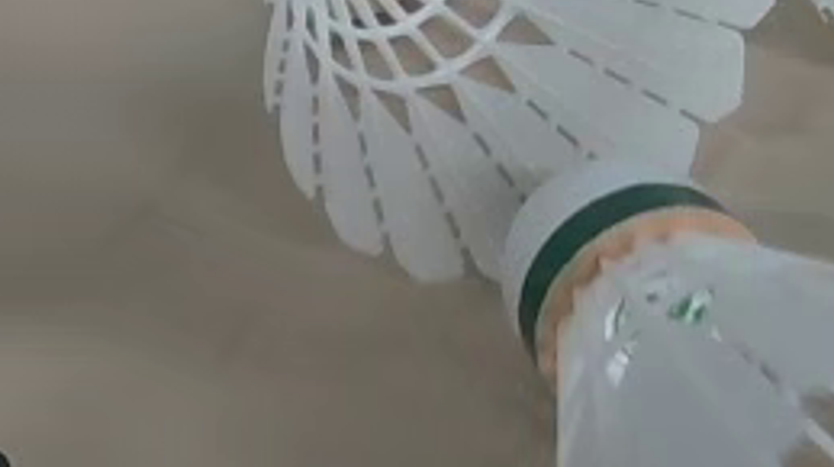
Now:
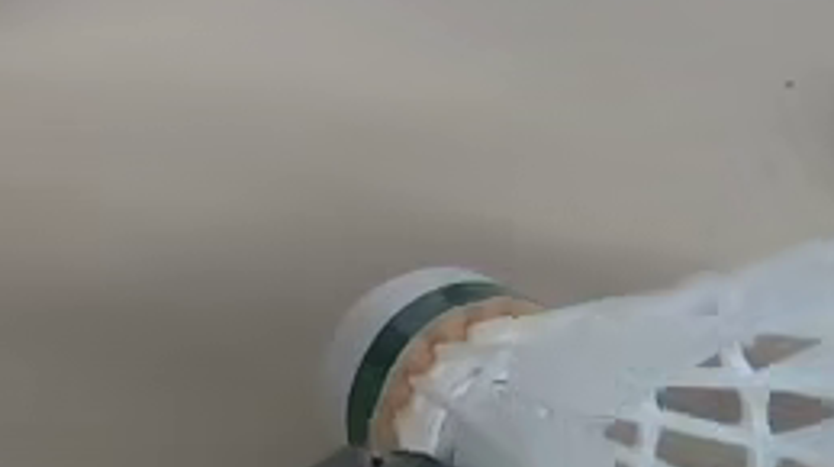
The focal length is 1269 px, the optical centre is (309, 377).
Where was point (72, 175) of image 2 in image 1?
out of view
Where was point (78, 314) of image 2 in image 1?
out of view
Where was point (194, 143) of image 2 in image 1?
out of view
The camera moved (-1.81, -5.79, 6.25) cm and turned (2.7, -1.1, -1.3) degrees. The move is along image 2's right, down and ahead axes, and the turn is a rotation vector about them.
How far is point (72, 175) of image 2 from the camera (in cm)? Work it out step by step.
In image 1: out of view, so can't triangulate
Depth by eye ≈ 18.8 cm
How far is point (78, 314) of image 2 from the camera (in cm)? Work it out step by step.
In image 1: out of view, so can't triangulate
Depth by eye ≈ 16.7 cm
